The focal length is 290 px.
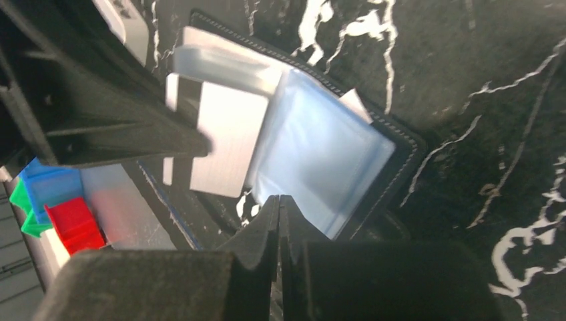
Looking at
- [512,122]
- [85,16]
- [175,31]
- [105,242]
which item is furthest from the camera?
[105,242]

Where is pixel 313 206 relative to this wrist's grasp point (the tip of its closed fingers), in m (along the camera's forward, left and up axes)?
(0.017, -0.019, -0.006)

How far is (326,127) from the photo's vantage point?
0.15 metres

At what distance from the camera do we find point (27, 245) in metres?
2.04

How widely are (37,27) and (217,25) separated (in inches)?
4.31

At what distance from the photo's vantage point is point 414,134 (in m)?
0.13

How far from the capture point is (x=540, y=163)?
0.10m

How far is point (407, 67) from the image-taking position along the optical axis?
4.80 inches

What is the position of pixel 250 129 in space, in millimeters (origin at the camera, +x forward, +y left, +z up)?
(170, 19, 20)

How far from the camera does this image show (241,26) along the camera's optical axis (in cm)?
18.4

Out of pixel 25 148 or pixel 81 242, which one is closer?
pixel 25 148

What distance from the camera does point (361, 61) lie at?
0.444 ft

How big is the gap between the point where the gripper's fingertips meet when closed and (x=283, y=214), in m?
0.04

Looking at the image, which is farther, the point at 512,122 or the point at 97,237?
the point at 97,237

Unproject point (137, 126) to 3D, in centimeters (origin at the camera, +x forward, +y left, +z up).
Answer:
(15.8, 8.0, 2.0)

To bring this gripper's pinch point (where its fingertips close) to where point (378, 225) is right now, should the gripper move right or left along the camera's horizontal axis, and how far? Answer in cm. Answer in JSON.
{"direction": "right", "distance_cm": 5.3}

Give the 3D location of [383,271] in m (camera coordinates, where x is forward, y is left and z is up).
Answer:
(0.031, -0.011, -0.012)

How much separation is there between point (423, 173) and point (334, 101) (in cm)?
5.3

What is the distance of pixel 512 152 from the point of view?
0.344 feet

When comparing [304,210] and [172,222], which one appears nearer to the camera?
[304,210]

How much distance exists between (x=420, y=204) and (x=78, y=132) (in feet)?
0.57

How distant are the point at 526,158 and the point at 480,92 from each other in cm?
2.8

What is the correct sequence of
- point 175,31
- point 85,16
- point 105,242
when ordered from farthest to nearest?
1. point 105,242
2. point 175,31
3. point 85,16

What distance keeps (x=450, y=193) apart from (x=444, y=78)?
0.159ft

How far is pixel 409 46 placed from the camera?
11.9 centimetres

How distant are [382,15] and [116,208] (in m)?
0.61

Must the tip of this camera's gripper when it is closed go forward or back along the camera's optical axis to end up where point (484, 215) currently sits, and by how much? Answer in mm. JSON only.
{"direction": "back", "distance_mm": 32}
